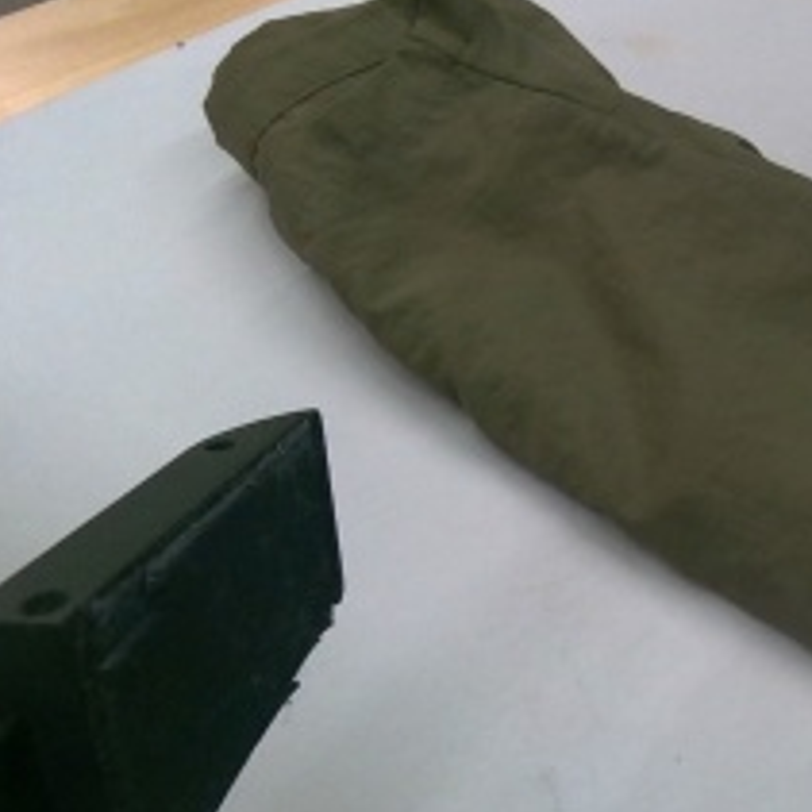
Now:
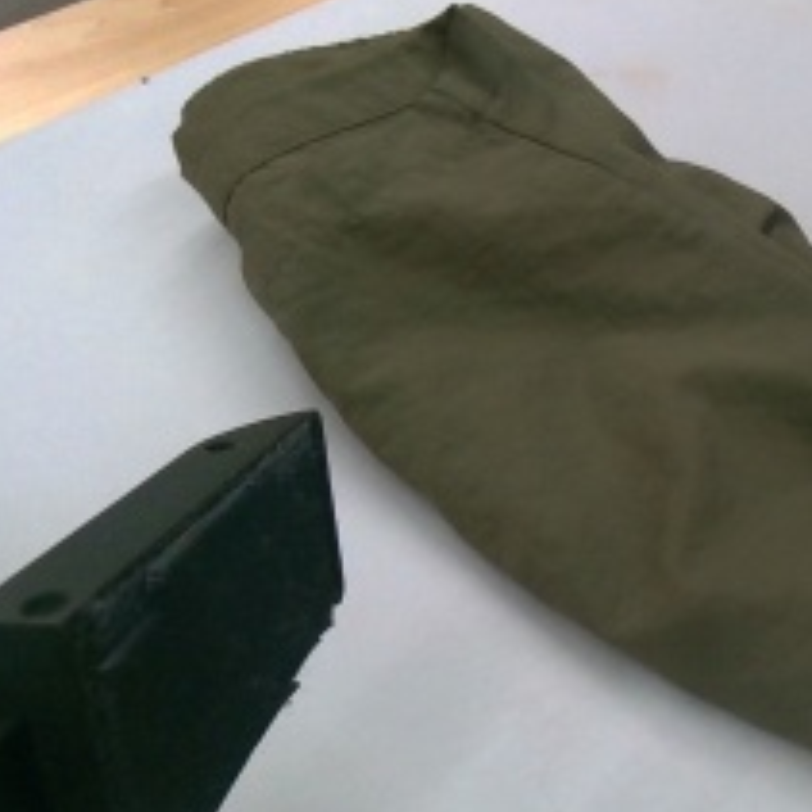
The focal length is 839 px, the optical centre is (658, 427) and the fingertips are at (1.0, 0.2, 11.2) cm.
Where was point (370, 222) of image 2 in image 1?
[377, 163]
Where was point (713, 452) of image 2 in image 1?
[704, 348]
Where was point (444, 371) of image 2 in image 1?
[459, 285]
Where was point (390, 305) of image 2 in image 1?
[405, 233]
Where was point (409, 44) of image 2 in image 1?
out of view
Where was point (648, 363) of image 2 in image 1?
[640, 273]
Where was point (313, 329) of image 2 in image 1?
[340, 255]
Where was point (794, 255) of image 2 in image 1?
[752, 170]
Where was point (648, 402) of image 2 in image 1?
[641, 306]
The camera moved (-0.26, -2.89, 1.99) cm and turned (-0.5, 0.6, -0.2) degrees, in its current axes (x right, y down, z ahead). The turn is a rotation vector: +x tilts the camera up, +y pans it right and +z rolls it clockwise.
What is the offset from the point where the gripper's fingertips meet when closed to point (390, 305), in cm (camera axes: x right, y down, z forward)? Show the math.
Match in image 1: (405, 233)
Lens distortion: small
Without the rotation = (405, 233) rotated by (0.5, -0.6, 0.2) degrees = (396, 224)
Parallax in y = 224 - 305 = -81 px
Pixels from centre = 224 - 427 = -203 px
Depth = (focal length * move down - pixels from centre * move ahead) / parallax = (839 * (-2.89) - (-203) * 1.99) / (-81) = (-2424.71 - (-403.97)) / (-81) = -2020.74 / (-81) = 24.9 cm
Right of the camera = (x - centre x) * depth / focal length = (390 - 658) * 24.9 / 839 = -8.0 cm
Down from the camera = (y - centre y) * depth / focal length = (305 - 427) * 24.9 / 839 = -3.6 cm
Offset = (right, down, depth) - fingertips = (-8.0, -3.6, 24.9) - (1.0, 0.2, 11.2) = (-9.0, -3.8, 13.7) cm
Between the fingers? no
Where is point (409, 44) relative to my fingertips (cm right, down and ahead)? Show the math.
Match in image 1: out of view, so can't triangulate
Estimated depth: about 26.9 cm
Right of the camera = (x - centre x) * depth / focal length = (409 - 658) * 26.9 / 839 = -8.0 cm
Down from the camera = (y - centre y) * depth / focal length = (44 - 427) * 26.9 / 839 = -12.3 cm
Offset = (right, down, depth) - fingertips = (-8.0, -12.3, 26.9) - (1.0, 0.2, 11.2) = (-9.0, -12.5, 15.7) cm
Between the fingers? no
